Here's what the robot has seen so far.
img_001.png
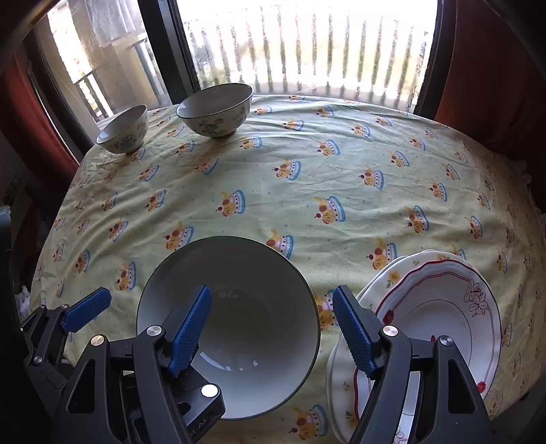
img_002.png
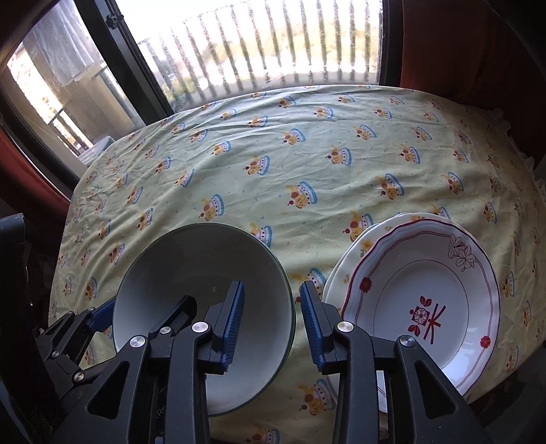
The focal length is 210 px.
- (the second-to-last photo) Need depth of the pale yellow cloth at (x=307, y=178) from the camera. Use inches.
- about 10.3 inches
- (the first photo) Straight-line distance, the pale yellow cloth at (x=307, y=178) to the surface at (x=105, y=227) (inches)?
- about 12.3 inches
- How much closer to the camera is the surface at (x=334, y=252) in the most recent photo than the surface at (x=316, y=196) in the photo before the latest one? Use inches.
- 1.4 inches
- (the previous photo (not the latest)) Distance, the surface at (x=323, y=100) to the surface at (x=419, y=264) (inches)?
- about 14.6 inches
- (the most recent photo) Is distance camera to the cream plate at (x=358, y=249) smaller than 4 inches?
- no
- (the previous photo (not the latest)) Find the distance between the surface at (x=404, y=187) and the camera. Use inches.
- about 9.7 inches
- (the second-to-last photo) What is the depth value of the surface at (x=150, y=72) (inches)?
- about 61.7 inches
